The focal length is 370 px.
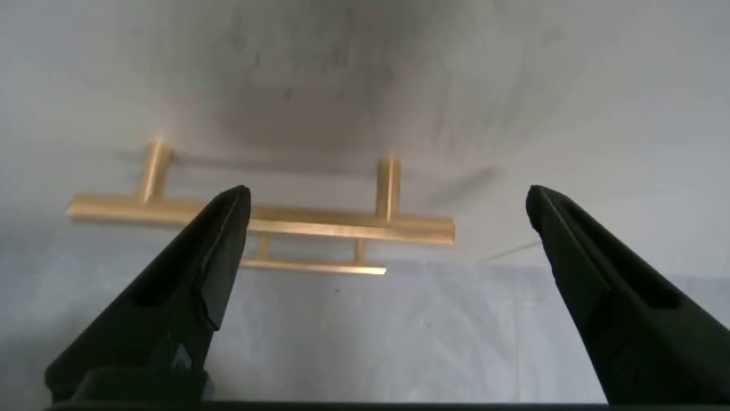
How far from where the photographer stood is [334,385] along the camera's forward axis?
476mm

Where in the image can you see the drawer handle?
(262, 216)

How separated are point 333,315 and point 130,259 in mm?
279

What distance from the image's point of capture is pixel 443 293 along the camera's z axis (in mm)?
506

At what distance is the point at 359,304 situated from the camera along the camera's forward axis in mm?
498

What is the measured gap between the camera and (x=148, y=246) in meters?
0.497

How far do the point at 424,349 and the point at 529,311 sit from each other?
0.502 feet

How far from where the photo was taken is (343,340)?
488 millimetres

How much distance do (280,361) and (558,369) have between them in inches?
14.25

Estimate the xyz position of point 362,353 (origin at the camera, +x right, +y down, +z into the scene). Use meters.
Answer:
(-0.001, 0.195, 0.485)

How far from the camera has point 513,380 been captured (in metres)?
0.480

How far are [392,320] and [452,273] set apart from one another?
103mm

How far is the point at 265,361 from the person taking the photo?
0.479m

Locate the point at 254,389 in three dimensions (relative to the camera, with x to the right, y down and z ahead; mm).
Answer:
(-137, 238, 473)

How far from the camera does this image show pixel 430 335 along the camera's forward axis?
1.617ft
